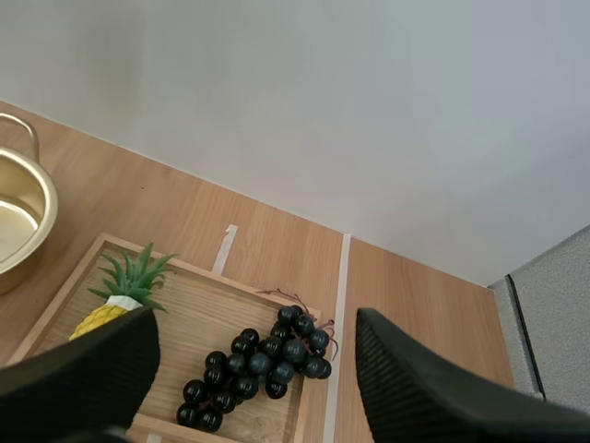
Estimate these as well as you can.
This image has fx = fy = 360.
Question: The point at (480, 108) nearer to the lens than the point at (466, 392)?
Answer: Nope.

Question: From the camera, how far is the point at (502, 167), in mm? Roughly is fine. Reply in plain English.
Answer: Approximately 419 millimeters.

Question: Is it the point at (86, 306) or the point at (338, 147) that's farther from the camera? Reply in plain English.
Answer: The point at (338, 147), by depth.

Question: closer to camera: the point at (569, 173) or the point at (427, 317)? Reply in plain English.
Answer: Closer: the point at (569, 173)

Question: In three-dimensional space, how far apart are the point at (466, 392) and the point at (338, 147), in mm? Roughly is fine. Reply in plain English.
Answer: It's about 392 millimeters.

